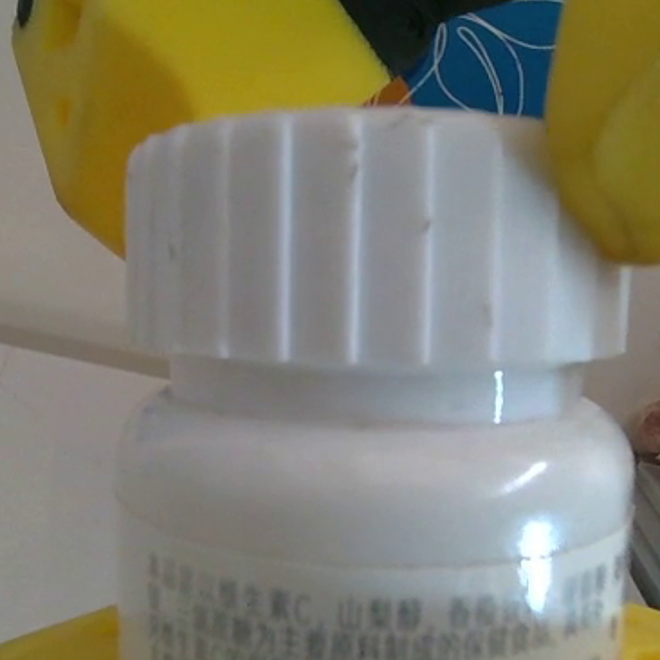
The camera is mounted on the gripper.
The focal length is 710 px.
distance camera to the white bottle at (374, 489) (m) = 0.04
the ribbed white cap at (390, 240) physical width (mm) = 16
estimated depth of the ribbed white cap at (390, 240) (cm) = 4
